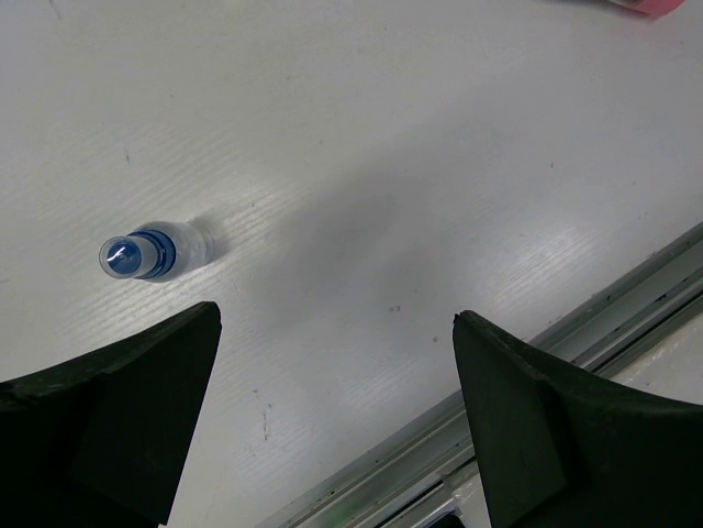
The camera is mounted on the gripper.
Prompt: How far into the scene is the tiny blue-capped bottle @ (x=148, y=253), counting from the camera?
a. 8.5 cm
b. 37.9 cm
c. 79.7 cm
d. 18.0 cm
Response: d

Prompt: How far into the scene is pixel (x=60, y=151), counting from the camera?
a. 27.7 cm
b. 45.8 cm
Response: a

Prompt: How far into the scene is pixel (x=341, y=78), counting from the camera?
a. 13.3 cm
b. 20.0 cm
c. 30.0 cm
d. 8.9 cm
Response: c

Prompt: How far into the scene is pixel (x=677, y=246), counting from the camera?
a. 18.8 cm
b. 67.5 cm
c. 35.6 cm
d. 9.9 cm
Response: c

